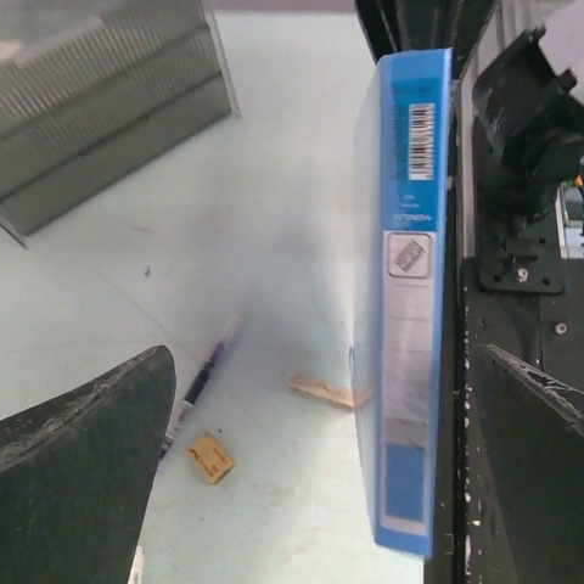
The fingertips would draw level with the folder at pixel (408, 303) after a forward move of 1.9 cm.
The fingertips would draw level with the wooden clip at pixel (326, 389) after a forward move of 11.5 cm.
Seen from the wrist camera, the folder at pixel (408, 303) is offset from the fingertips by 2.8 cm right.
